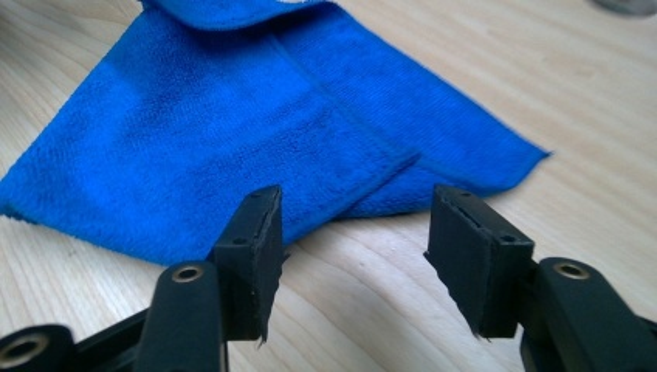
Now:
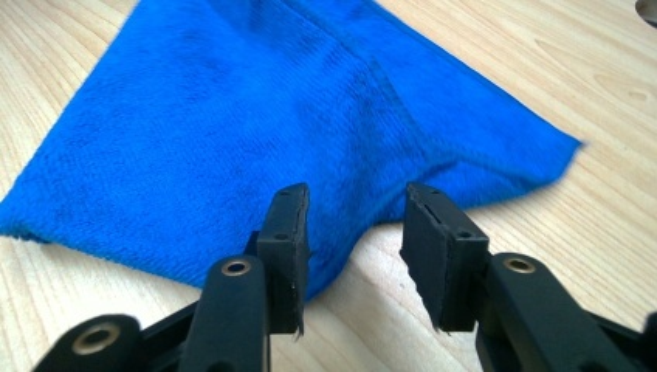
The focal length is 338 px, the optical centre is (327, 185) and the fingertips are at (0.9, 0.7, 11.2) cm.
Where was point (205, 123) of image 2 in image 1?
[173, 122]
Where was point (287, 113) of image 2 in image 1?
[251, 119]
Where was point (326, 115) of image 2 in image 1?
[291, 124]
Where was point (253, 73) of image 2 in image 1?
[224, 81]
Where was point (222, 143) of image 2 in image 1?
[185, 140]
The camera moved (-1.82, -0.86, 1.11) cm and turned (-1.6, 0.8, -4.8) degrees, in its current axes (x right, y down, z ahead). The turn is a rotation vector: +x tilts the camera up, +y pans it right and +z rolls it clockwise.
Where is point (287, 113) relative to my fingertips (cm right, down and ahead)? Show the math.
Match in image 1: (251, 119)
Lens distortion: small
Without the rotation = (251, 119) rotated by (1.6, -0.8, 4.8) degrees = (252, 103)
Parallax in x = 252 - 287 = -35 px
Pixels from centre = 252 - 327 = -75 px
Depth = (focal length * move right - pixels from centre * move ahead) / parallax = (338 * (-1.82) - (-75) * 1.11) / (-35) = (-615.16 - (-83.25)) / (-35) = -531.91 / (-35) = 15.2 cm
Right of the camera = (x - centre x) * depth / focal length = (287 - 327) * 15.2 / 338 = -1.8 cm
Down from the camera = (y - centre y) * depth / focal length = (113 - 185) * 15.2 / 338 = -3.2 cm
Offset = (right, down, depth) - fingertips = (-1.8, -3.2, 15.2) - (0.9, 0.7, 11.2) = (-2.7, -3.9, 4.0) cm
Would closing now pinch that exact spot? no
